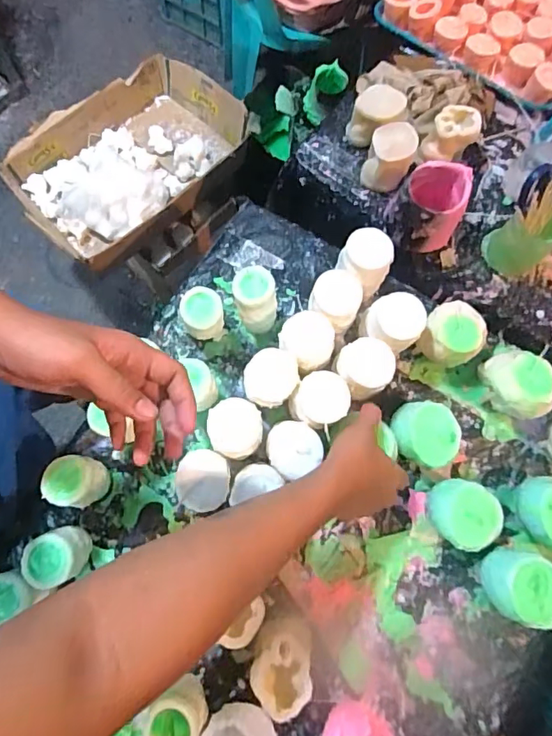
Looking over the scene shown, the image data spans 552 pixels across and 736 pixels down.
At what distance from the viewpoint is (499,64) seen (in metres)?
0.769

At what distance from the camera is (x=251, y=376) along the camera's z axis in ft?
1.894

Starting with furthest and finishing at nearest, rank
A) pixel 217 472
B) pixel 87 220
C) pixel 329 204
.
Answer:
pixel 87 220
pixel 329 204
pixel 217 472

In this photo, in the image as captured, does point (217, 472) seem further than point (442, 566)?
No

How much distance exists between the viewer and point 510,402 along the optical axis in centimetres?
61.8

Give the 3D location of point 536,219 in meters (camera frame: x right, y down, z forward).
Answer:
(0.321, -0.191, 0.625)

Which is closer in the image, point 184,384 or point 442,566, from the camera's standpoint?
point 184,384

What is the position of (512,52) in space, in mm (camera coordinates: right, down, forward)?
(376, -511, 766)

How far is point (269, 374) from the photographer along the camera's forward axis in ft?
1.901

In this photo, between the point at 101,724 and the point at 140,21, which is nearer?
the point at 101,724

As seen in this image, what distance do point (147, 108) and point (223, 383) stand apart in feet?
2.790

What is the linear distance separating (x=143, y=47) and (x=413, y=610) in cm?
177.5

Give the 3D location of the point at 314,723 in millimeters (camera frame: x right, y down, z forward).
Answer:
(37, 373, 601)

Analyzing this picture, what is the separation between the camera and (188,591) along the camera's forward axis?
1.261 ft

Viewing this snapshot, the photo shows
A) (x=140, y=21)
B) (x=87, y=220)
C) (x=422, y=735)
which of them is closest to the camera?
(x=422, y=735)

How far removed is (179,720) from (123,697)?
235 millimetres

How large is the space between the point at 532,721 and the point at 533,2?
1.413 meters

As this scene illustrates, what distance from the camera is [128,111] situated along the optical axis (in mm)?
1129

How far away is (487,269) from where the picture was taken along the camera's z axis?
719mm

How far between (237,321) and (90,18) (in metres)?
1.529

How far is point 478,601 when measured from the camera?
0.640 m

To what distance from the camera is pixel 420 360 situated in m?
0.687

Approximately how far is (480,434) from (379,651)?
281mm
